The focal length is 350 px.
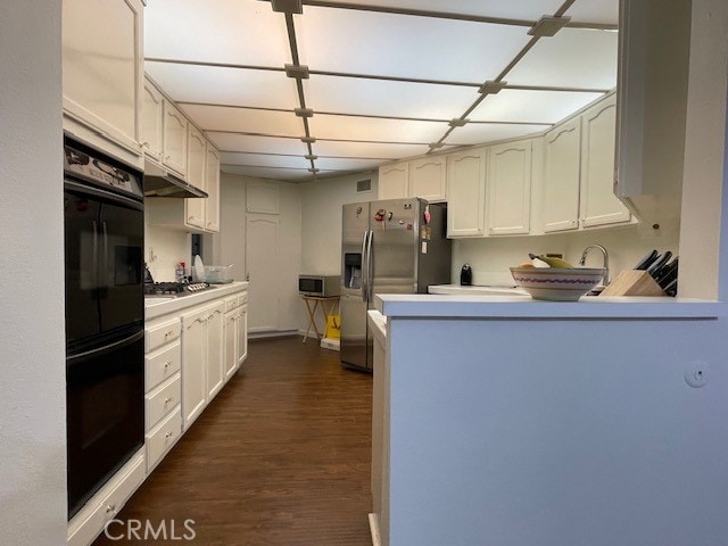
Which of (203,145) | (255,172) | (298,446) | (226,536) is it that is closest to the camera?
(226,536)

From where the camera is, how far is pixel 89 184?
1.21 m

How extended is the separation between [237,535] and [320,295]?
343cm

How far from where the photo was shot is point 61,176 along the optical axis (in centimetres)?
82

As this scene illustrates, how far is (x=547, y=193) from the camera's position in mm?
2980

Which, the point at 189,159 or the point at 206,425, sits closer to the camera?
the point at 206,425

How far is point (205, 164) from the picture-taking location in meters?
3.29

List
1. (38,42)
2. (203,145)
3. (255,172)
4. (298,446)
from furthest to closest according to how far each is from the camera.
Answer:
(255,172), (203,145), (298,446), (38,42)

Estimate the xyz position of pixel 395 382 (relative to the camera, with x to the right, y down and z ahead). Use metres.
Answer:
(0.07, 0.24, 0.78)

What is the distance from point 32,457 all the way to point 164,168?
6.52ft

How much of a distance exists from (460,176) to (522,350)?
3.11m

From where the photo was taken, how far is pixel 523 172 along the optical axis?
3.21 m

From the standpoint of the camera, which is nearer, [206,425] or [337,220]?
[206,425]

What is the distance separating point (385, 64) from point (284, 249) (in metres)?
3.56

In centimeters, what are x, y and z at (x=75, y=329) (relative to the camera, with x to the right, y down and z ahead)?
(-93, 18, 115)

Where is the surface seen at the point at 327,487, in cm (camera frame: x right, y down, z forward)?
(-19, 108, 178)

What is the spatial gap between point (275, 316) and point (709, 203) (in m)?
4.81

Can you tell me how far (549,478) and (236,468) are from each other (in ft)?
5.57

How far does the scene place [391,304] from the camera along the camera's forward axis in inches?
29.7

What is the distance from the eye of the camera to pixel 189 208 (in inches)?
116

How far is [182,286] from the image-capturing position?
2.46 metres

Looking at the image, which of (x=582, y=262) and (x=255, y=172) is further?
(x=255, y=172)

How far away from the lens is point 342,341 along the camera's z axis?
12.7ft
